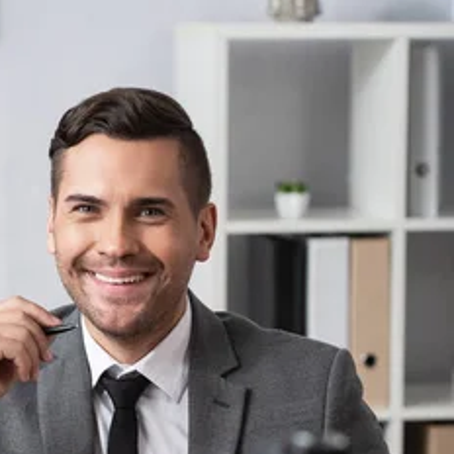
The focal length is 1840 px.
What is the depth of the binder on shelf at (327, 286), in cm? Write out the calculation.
Edge pixels: (328, 237), (328, 344)
Real span ≈ 20.3 cm
Apparent span = 344 - 237 = 107 px
Depth = focal length × real span / apparent span = 1840 × 20.3 / 107 = 349.1 cm
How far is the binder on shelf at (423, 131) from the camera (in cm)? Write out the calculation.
Edge pixels: (426, 43), (424, 218)
Real span ≈ 33.7 cm
Apparent span = √((426 - 424)² + (218 - 43)²) = 175 px
Depth = focal length × real span / apparent span = 1840 × 33.7 / 175 = 354.3 cm
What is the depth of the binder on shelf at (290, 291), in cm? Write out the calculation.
Edge pixels: (290, 237), (290, 332)
Real span ≈ 18.4 cm
Apparent span = 332 - 237 = 95 px
Depth = focal length × real span / apparent span = 1840 × 18.4 / 95 = 356.4 cm
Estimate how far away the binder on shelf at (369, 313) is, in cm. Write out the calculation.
Edge pixels: (373, 236), (372, 408)
Real span ≈ 33.0 cm
Apparent span = √((373 - 372)² + (408 - 236)²) = 172 px
Depth = focal length × real span / apparent span = 1840 × 33.0 / 172 = 353.0 cm
